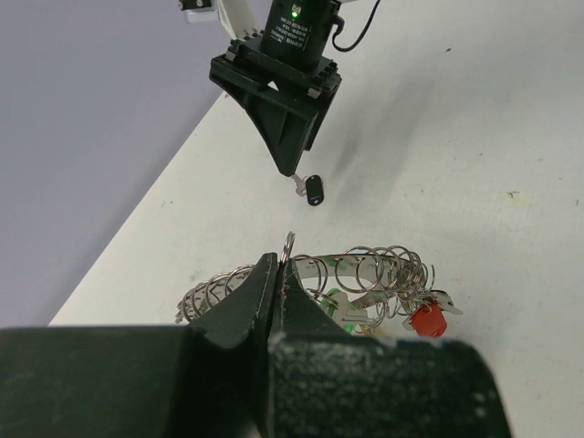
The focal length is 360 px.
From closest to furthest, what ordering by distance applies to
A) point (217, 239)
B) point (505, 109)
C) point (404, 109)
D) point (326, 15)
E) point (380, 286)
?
1. point (380, 286)
2. point (326, 15)
3. point (505, 109)
4. point (404, 109)
5. point (217, 239)

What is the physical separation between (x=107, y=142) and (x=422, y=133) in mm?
519

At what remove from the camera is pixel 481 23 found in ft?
1.618

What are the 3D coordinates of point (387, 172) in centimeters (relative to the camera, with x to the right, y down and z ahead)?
(11.6, -6.1, 42.9)

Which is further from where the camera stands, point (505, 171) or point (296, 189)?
point (296, 189)

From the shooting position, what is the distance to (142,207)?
2.173 feet

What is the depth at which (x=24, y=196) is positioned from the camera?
0.548 m

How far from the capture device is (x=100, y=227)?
0.644 metres

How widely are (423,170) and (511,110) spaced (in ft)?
0.372

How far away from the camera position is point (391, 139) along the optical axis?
454 millimetres

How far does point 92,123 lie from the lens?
0.602 metres

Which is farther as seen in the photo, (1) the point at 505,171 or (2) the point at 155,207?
(2) the point at 155,207

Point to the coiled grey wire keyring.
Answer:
(380,267)

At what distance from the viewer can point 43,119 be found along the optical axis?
0.547 m

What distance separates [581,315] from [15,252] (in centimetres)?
70.8

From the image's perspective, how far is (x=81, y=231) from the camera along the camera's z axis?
62.0 centimetres

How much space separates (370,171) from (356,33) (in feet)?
1.122

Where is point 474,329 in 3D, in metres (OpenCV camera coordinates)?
(0.152, 0.088, 0.292)
